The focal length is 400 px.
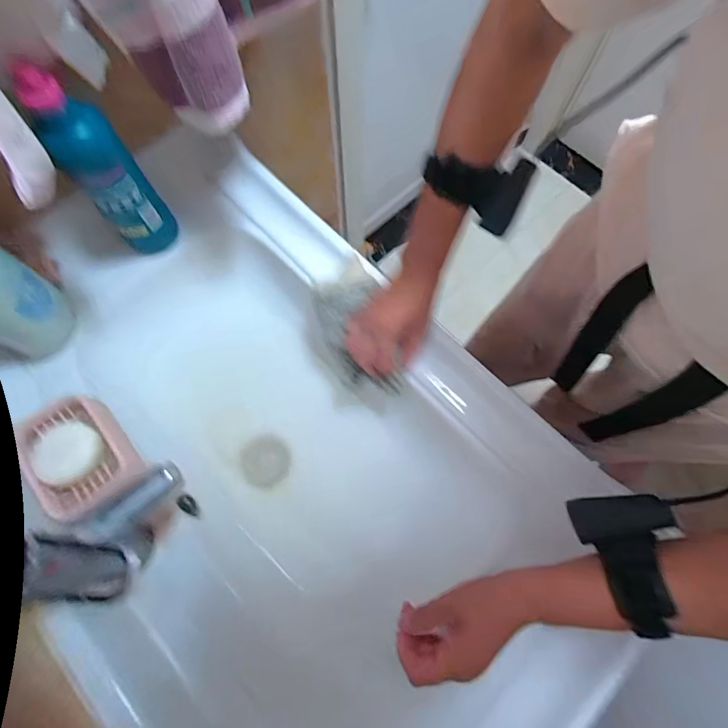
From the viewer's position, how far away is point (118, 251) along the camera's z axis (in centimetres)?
54.3

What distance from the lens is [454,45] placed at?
1.060 m

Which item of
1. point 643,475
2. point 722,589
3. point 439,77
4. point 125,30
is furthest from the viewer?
point 439,77

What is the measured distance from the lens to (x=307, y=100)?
25.79 inches

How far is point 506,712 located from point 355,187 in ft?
4.312

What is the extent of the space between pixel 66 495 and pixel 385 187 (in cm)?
126.8

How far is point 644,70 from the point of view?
0.271 meters

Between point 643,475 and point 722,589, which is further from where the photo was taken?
point 643,475

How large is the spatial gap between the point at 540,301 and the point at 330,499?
40.8 cm

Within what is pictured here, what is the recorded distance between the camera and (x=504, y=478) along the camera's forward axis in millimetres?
519

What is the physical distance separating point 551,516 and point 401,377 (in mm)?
240

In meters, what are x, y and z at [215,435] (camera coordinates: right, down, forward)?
(-0.218, 0.105, 0.583)

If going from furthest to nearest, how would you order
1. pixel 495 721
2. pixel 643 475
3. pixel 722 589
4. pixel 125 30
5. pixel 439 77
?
1. pixel 439 77
2. pixel 643 475
3. pixel 495 721
4. pixel 125 30
5. pixel 722 589

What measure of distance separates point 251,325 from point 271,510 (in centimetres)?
27.8

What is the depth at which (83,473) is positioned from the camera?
16.36 inches

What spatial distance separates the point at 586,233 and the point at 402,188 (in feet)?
3.537

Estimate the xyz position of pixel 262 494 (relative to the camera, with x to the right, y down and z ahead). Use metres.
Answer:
(-0.141, 0.181, 0.553)

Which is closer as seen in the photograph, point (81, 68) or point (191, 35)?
point (191, 35)

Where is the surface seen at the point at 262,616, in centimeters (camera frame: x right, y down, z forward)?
(-11.2, 27.9, 44.1)

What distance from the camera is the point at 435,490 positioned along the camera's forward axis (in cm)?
54.1

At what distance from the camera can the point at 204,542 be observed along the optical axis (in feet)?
1.622

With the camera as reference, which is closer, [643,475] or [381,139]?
[643,475]

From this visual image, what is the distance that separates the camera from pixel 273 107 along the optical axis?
0.642m
